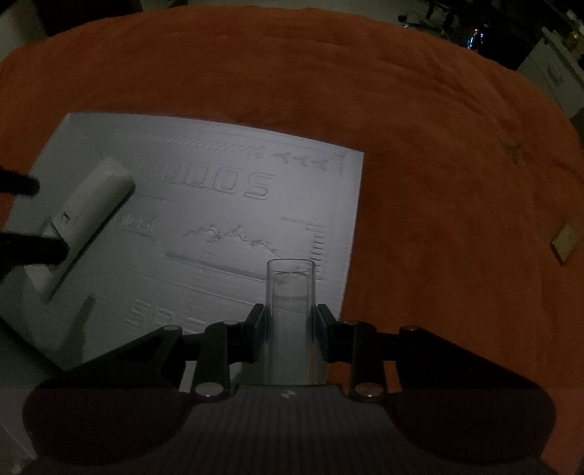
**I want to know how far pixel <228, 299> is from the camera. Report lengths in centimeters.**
About 17.3 cm from the camera.

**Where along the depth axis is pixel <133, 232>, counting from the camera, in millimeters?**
The depth is 183 mm.

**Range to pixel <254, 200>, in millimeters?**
199 mm or so.

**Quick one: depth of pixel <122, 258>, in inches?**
I'd estimate 6.9 in.

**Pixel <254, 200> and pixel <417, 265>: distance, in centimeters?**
15.0 cm or so.

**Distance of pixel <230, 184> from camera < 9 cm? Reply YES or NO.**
NO

